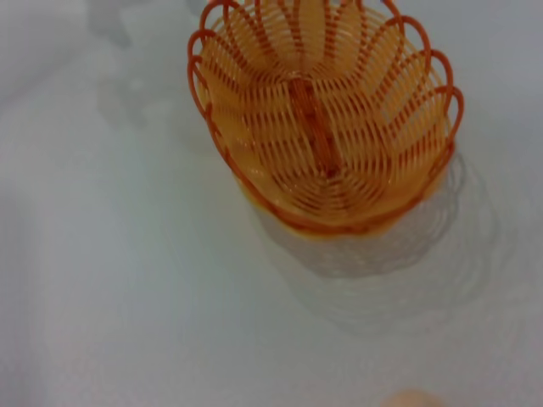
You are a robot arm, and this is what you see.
1. Say the depth of the spot at x=34, y=203. [centimetres] Roughly is fine.
31 cm
2. What's the camera depth reading for the spot at x=124, y=171? [centimetres] Roughly is fine.
32 cm
3. Estimate the true distance between the spot at x=412, y=277 and the spot at x=466, y=173. [centimetres] Roughly is fine.
8 cm
